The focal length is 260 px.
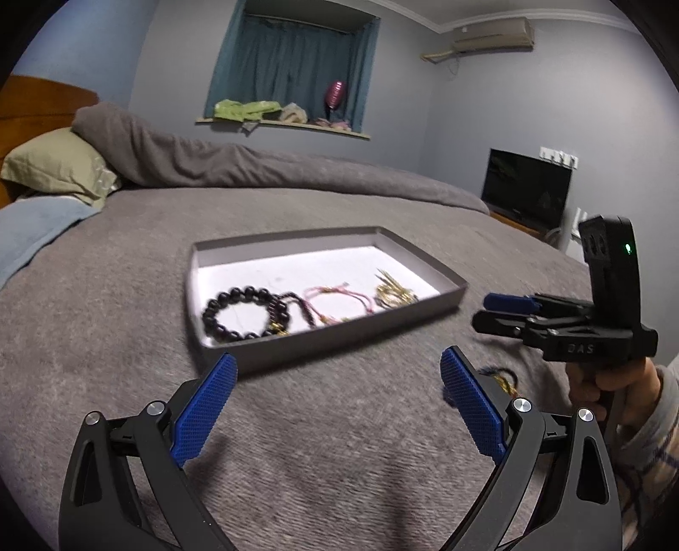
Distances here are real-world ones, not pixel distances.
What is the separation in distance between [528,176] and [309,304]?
188.8 centimetres

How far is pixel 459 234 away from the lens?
2.086 feet

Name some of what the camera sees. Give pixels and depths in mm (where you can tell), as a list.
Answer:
- rolled grey duvet [255, 165]: 808 mm
- green pillow [54, 165]
- dark screen [526, 191]: 1410 mm
- pink cord bracelet [340, 302]
- dark bead bracelet [242, 311]
- shallow grey tray [340, 334]: 205 mm

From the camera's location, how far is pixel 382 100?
2.154 metres

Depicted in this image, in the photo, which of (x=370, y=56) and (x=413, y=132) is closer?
(x=370, y=56)

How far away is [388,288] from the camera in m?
0.315

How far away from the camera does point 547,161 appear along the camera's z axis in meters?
1.316

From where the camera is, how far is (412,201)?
100.1cm

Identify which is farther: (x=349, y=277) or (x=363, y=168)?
(x=363, y=168)

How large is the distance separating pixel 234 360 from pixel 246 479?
0.232 feet

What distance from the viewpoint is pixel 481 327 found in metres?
0.182

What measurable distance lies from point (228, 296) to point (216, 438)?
15.0 centimetres

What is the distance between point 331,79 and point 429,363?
3.188 meters

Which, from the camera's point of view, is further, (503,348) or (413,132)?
(413,132)

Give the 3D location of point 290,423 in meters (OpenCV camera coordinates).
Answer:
(-0.031, 0.089, 0.144)

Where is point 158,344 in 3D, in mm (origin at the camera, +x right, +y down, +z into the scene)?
(-153, 54, 178)

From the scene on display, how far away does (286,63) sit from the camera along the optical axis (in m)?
2.074

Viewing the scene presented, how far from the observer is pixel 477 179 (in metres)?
1.968
